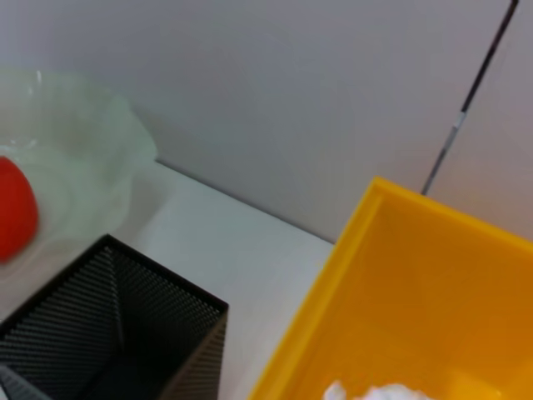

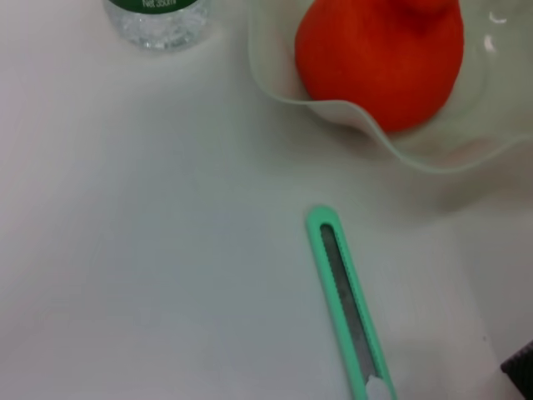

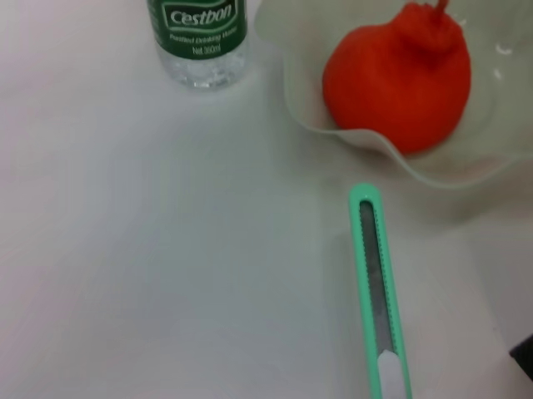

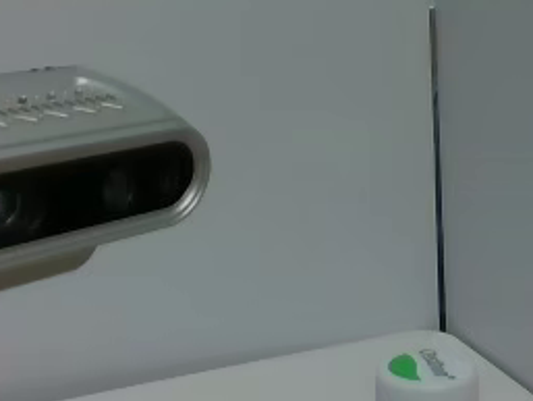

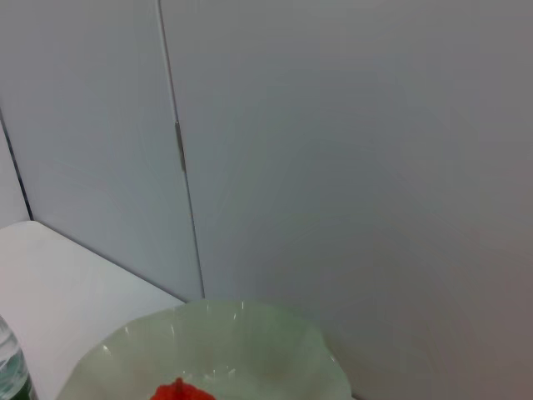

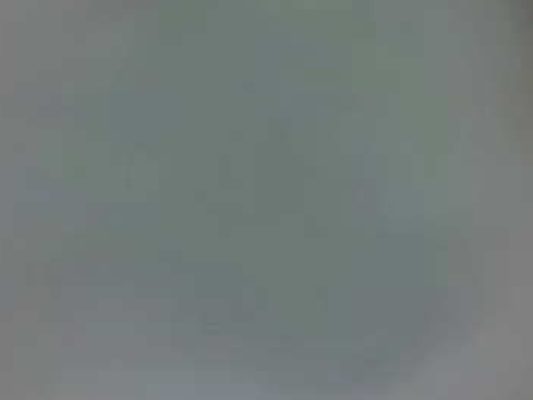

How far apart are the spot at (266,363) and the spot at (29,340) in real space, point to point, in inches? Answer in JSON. {"value_in": 3.0}
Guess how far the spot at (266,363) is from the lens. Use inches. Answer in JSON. {"value_in": 11.6}
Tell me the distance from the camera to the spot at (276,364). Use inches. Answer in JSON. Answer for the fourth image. {"value_in": 33.7}
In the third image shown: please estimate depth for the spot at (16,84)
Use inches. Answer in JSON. {"value_in": 13.2}
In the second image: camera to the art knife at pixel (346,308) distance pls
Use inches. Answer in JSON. {"value_in": 8.5}
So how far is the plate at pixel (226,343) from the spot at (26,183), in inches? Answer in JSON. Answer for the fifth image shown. {"value_in": 18.6}
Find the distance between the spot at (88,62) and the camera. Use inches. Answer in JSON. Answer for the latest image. {"value_in": 12.7}
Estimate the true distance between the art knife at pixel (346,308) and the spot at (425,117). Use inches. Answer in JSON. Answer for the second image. {"value_in": 4.2}
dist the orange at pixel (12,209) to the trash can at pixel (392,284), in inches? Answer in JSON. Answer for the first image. {"value_in": 10.1}
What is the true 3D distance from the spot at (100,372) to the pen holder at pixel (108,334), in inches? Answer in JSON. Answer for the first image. {"value_in": 1.1}
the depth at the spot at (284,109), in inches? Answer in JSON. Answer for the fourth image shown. {"value_in": 32.6}
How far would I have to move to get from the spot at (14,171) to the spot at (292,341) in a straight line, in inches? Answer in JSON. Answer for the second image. {"value_in": 6.1}
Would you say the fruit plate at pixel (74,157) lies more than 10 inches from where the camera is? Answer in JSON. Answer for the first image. {"value": true}
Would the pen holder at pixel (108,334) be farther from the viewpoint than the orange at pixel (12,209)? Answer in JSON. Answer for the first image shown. {"value": false}
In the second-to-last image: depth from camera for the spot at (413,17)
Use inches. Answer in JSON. {"value_in": 11.1}
